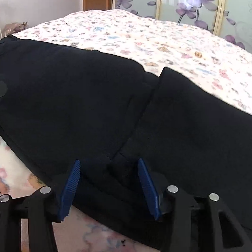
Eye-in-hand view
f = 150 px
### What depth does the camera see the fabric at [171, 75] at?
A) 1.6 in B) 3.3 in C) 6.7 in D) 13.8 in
C

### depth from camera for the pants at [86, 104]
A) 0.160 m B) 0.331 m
A

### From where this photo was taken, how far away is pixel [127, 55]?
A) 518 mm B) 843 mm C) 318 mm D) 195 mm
C

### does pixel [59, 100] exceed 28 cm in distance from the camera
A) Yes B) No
B

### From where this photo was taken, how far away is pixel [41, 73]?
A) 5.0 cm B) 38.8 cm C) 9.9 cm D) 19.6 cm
D

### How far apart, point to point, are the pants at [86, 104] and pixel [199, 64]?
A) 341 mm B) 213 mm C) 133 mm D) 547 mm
A

